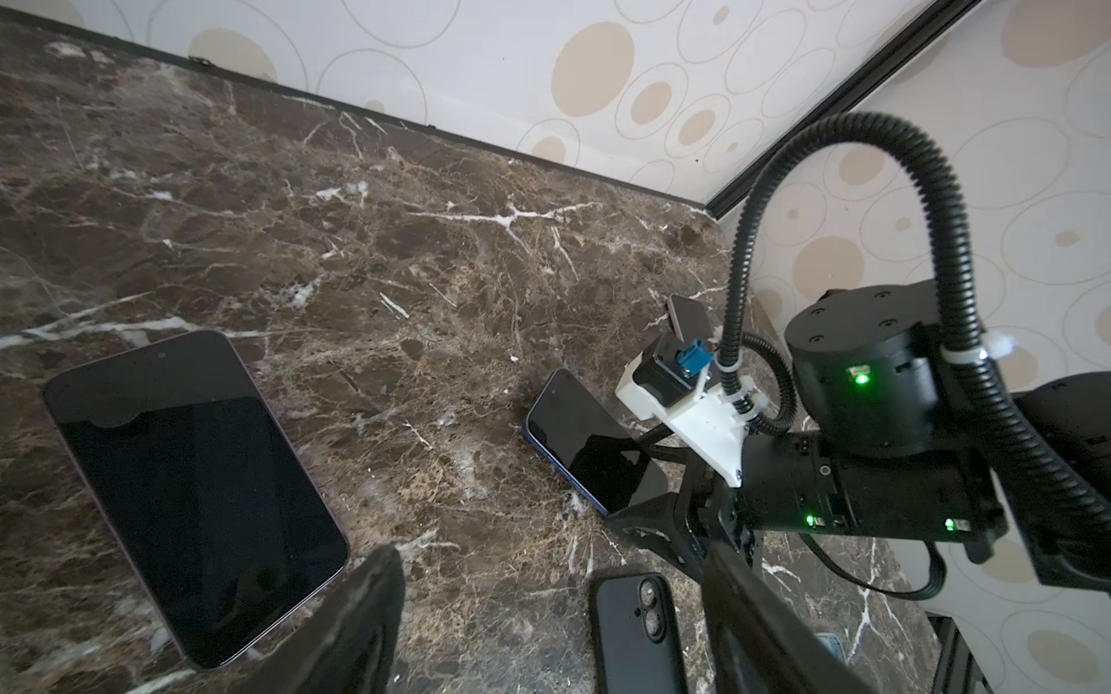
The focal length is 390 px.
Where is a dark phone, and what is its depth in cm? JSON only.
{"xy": [214, 509], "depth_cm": 19.0}
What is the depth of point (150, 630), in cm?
16.8
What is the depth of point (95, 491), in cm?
17.2
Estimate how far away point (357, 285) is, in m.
0.288
